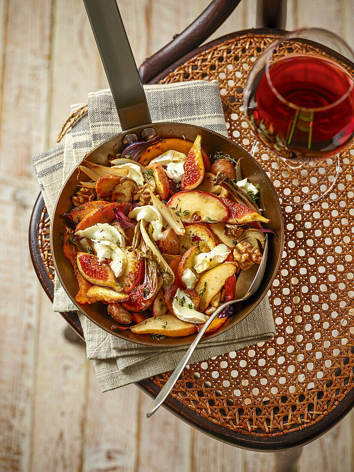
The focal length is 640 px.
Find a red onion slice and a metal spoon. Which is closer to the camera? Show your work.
Red onion slice: pixel (138, 149), depth: about 64.6 cm
Metal spoon: pixel (202, 332), depth: about 58.3 cm
Compare the depths: 58.3 < 64.6
Closer to the camera: metal spoon
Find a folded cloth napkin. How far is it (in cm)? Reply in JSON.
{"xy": [51, 179], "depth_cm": 70.5}
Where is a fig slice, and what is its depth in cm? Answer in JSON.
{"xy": [193, 167], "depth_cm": 63.1}
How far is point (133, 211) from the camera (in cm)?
62.0
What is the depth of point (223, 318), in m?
0.609
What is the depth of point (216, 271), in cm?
60.8
